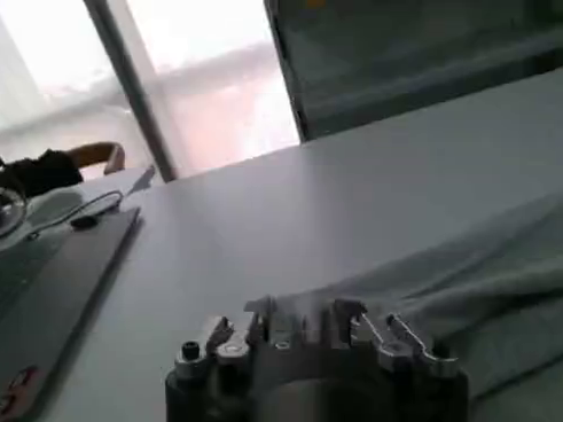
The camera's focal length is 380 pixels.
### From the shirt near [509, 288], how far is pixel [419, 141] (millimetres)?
322 mm

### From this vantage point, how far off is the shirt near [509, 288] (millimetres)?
224 mm

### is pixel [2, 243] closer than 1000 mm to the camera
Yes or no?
yes

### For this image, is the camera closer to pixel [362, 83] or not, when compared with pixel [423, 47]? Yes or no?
yes

